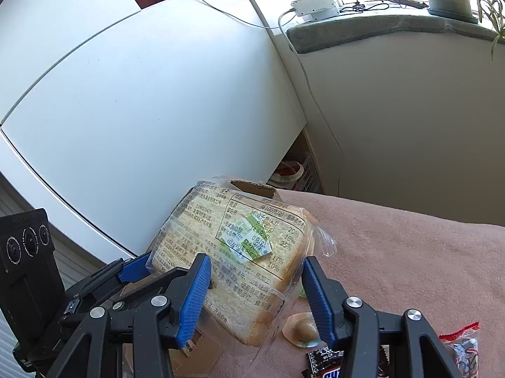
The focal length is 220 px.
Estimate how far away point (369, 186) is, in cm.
69.1
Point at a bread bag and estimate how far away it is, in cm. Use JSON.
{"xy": [239, 261], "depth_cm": 10.4}
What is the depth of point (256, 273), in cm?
9.7
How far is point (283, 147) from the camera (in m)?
0.612
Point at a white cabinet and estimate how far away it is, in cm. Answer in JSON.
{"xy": [112, 124], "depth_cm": 27.1}
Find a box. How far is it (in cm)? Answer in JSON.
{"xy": [253, 187], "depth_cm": 28.9}
